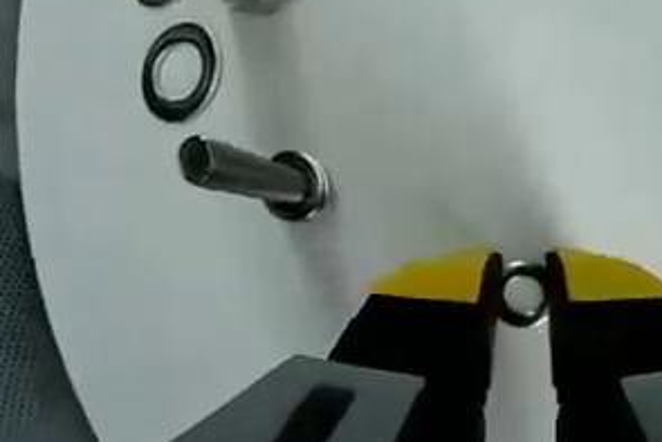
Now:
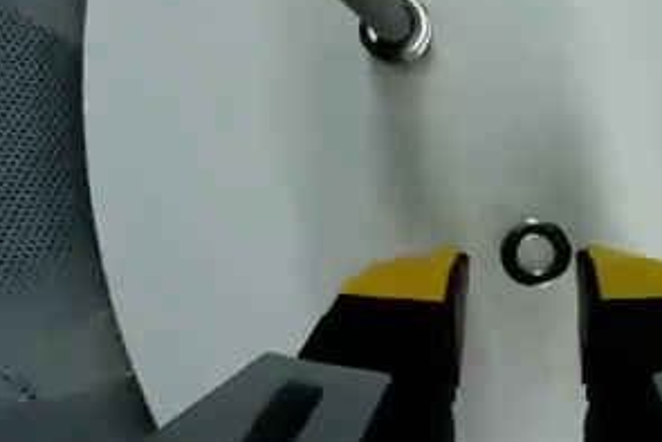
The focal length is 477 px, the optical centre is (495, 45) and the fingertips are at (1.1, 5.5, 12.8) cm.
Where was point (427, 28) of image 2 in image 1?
[323, 178]
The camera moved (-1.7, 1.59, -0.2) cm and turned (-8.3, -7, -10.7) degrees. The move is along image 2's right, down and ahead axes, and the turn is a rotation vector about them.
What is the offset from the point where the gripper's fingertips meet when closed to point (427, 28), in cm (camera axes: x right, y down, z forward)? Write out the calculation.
Same point in image 1: (323, 178)
Lens distortion: too large to triangulate
Estimated depth: about 13.3 cm
Right of the camera = (x - centre x) * depth / focal length = (427 - 495) * 13.3 / 477 = -1.9 cm
Down from the camera = (y - centre y) * depth / focal length = (28 - 45) * 13.3 / 477 = -0.5 cm
From the fingertips = (right, down, depth) - fingertips = (-1.9, -0.5, 13.3) - (1.1, 5.5, 12.8) = (-3.0, -6.0, 0.5) cm
Is that point where the fingertips would close? no
